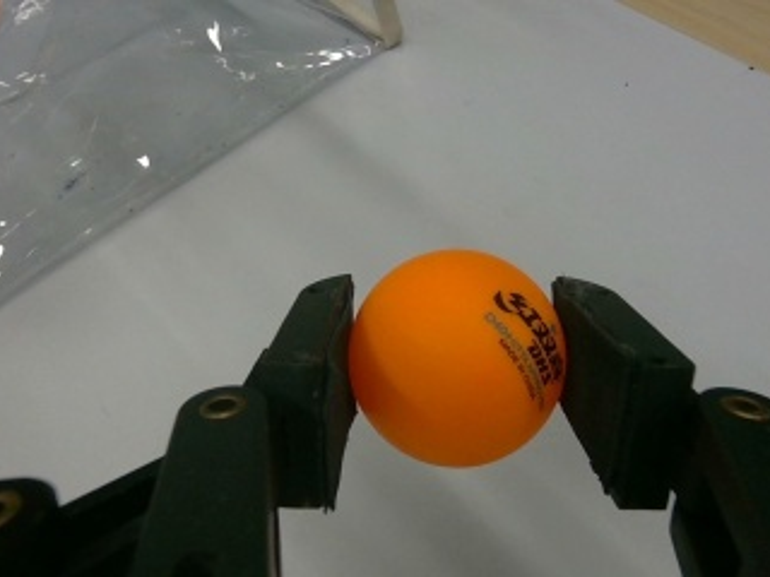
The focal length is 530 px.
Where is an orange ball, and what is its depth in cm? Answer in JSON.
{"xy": [455, 347], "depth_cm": 7.1}
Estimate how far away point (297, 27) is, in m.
0.27
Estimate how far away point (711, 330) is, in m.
0.18
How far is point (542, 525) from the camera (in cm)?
14.9
